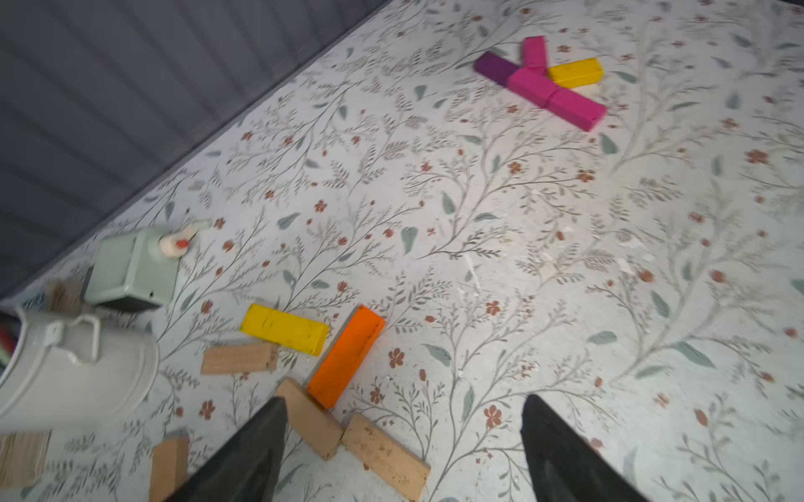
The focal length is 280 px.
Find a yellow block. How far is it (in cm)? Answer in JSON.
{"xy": [300, 333], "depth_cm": 28.2}
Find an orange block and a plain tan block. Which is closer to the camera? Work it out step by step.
Orange block: at (331, 380), depth ≈ 26.0 cm
Plain tan block: at (398, 466), depth ≈ 22.5 cm
Comparison: 22.5 < 26.0
Answer: plain tan block
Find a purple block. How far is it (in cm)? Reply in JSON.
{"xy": [492, 67], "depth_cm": 38.4}
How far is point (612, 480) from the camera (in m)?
0.06
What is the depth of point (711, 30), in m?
0.36
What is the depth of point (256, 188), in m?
0.39
